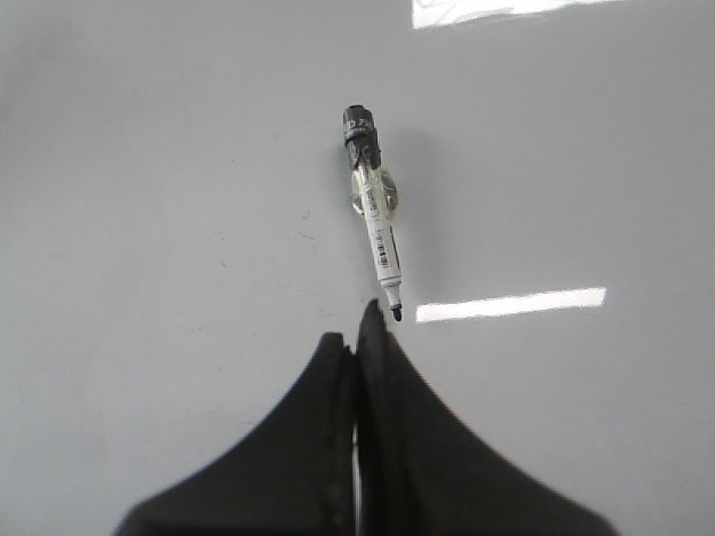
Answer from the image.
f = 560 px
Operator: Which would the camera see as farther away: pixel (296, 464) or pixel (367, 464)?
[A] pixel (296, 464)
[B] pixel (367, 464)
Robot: B
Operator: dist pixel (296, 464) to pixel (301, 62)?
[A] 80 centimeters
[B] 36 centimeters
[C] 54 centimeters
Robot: B
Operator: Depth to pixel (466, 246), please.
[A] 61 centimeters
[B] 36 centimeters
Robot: B
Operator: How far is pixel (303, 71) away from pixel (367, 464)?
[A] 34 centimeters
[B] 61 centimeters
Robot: A
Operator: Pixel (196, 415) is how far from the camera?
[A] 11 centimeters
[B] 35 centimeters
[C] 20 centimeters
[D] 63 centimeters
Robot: B
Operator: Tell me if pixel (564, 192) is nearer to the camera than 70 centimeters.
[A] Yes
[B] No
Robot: A
